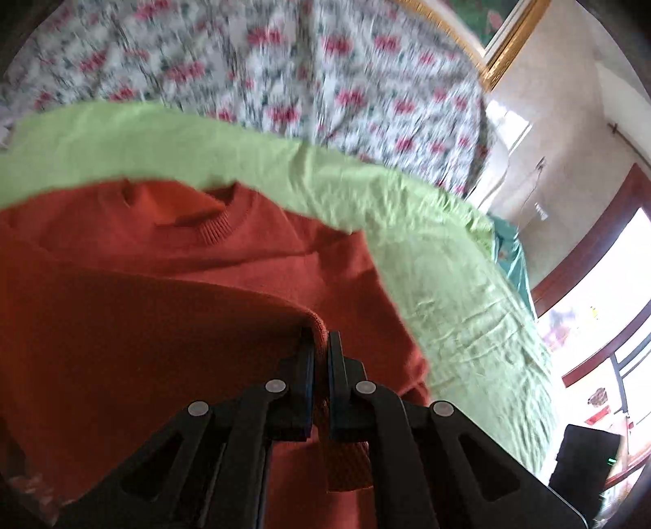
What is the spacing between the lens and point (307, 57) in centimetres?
28.1

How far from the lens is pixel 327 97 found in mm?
353

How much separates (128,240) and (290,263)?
17.2 centimetres

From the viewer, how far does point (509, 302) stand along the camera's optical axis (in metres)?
0.474

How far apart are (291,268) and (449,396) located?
0.827ft

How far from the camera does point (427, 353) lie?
0.931 feet

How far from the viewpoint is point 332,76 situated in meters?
0.321

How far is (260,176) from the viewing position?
1.096 ft

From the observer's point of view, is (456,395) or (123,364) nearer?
(123,364)

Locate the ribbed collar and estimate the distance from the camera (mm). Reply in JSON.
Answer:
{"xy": [220, 228], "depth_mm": 237}

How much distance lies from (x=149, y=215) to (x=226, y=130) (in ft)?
0.673

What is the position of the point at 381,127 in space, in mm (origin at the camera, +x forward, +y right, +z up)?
(440, 124, 292)

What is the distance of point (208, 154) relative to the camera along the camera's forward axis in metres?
0.293

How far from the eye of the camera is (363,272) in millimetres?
315

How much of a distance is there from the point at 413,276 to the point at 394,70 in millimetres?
392

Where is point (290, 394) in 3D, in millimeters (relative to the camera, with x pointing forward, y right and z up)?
(74, -10, -40)

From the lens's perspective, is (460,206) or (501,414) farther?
(460,206)
